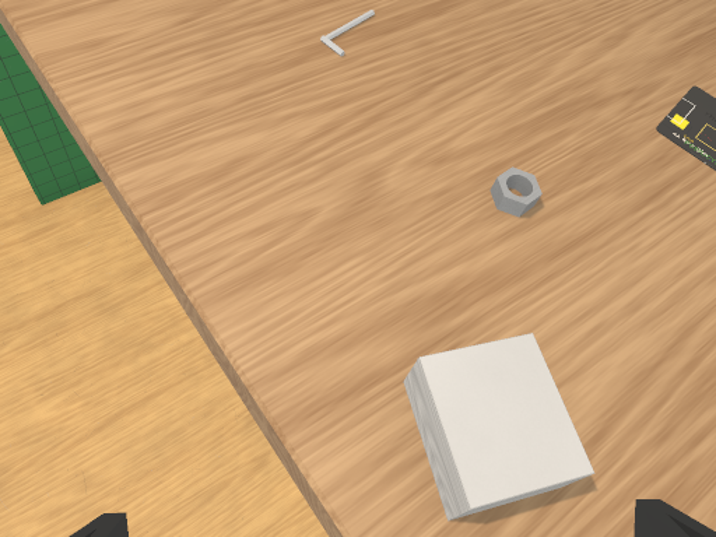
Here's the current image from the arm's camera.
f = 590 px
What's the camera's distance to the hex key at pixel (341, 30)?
32.4 centimeters

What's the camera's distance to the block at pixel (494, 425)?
19.9 centimeters

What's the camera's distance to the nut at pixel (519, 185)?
28.5 centimeters

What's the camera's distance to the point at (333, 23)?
33.0 centimeters

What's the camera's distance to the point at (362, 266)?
25.3 centimeters

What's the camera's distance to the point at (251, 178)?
26.7 centimeters

